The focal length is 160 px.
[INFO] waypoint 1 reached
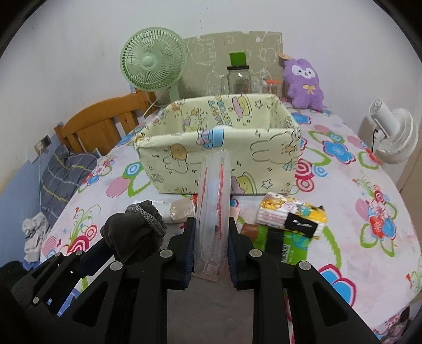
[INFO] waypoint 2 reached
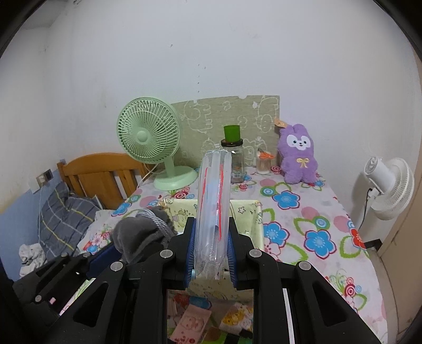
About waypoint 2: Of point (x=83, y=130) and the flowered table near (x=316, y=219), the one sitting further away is point (x=83, y=130).
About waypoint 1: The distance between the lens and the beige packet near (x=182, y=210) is 8 in.
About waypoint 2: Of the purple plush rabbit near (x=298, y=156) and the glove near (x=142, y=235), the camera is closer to the glove.
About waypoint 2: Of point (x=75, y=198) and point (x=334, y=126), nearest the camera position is point (x=334, y=126).
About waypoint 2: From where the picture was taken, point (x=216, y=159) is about 5 in away.
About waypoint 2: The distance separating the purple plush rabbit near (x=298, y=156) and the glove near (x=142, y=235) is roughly 20 in.
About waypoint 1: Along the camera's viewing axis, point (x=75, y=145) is 35 in out.
